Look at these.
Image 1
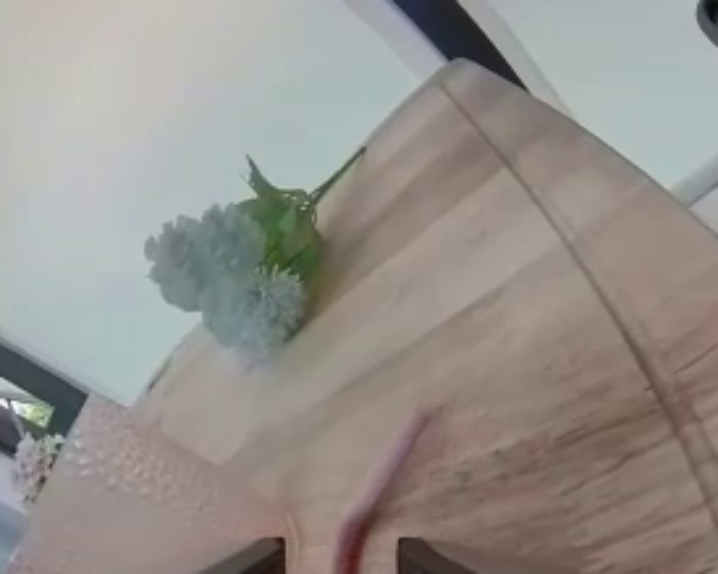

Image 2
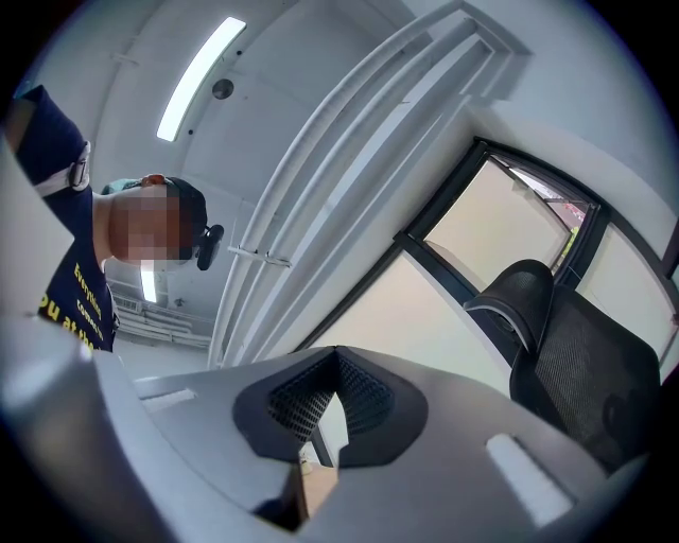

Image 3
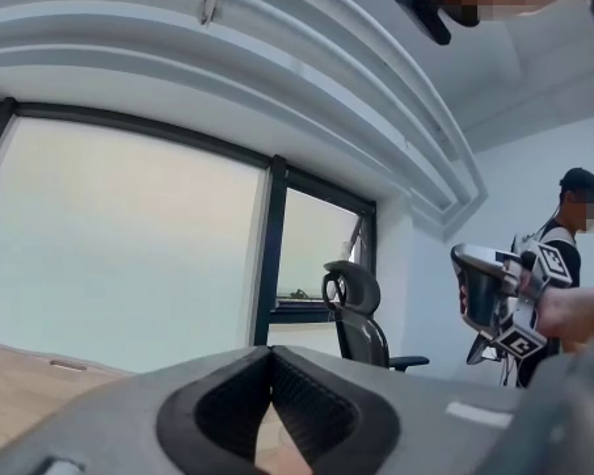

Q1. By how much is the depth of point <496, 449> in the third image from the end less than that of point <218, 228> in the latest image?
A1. 35 inches

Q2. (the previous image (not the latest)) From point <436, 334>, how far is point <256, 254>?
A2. 47 inches

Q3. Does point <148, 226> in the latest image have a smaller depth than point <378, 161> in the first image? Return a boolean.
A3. false

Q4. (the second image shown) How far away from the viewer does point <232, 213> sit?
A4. 69 inches

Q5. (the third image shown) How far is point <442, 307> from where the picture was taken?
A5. 68 inches

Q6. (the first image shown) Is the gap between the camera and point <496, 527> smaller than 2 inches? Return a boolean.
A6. false

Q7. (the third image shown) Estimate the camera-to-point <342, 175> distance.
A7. 51 inches

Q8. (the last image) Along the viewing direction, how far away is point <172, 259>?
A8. 33 inches

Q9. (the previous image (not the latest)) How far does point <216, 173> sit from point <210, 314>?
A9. 105 inches

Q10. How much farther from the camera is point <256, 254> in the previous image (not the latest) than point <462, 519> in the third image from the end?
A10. 34 inches

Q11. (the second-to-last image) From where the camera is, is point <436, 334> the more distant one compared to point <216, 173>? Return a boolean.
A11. false

